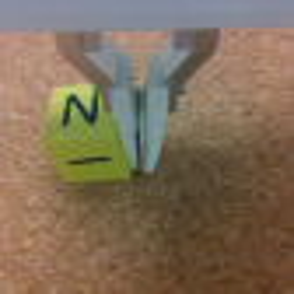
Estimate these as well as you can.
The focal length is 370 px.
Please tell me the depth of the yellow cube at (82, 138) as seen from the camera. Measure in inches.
7.1 in, roughly.

